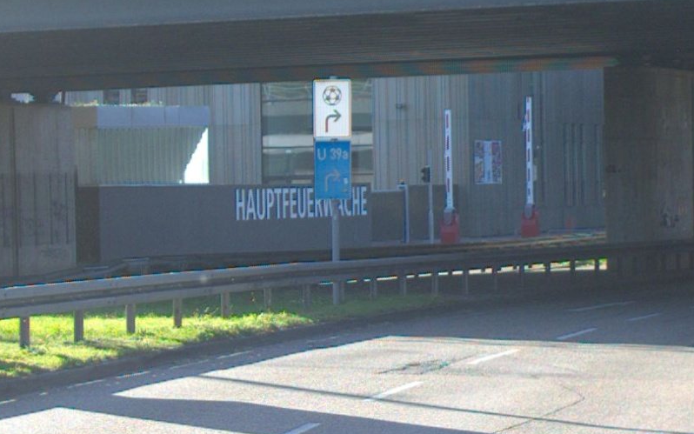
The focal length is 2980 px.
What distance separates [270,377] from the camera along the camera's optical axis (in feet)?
105

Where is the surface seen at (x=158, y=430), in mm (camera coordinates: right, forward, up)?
(-1538, 24258, -1725)

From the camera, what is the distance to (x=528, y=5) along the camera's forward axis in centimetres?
5008

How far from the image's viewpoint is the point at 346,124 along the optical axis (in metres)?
45.9

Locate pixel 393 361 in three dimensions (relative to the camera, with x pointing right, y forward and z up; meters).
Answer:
(0.55, 35.31, -1.70)

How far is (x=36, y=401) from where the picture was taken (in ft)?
88.5

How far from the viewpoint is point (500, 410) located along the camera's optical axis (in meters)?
27.8

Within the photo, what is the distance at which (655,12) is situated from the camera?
49.5 metres

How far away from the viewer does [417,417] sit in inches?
1042

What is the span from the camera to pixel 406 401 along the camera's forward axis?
93.1 feet

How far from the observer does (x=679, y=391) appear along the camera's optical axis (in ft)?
100
